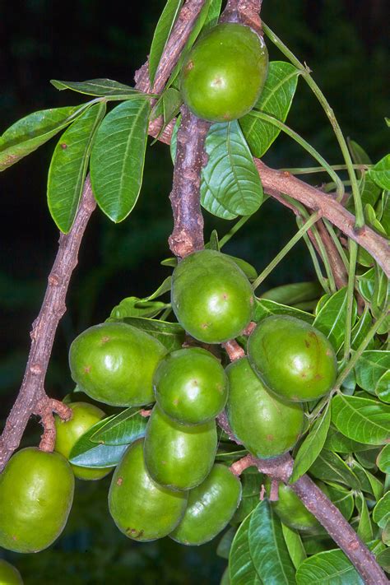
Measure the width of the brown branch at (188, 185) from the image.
0.9 centimetres
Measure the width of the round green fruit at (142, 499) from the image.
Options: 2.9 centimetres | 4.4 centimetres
2.9 centimetres
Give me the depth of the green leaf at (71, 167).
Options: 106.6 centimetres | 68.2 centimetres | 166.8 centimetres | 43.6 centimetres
43.6 centimetres
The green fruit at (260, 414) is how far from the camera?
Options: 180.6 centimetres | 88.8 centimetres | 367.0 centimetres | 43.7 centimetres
43.7 centimetres
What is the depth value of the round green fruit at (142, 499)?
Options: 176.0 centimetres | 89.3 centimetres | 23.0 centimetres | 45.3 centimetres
45.3 centimetres
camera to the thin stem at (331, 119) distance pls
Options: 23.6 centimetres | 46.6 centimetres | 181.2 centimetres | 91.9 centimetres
46.6 centimetres
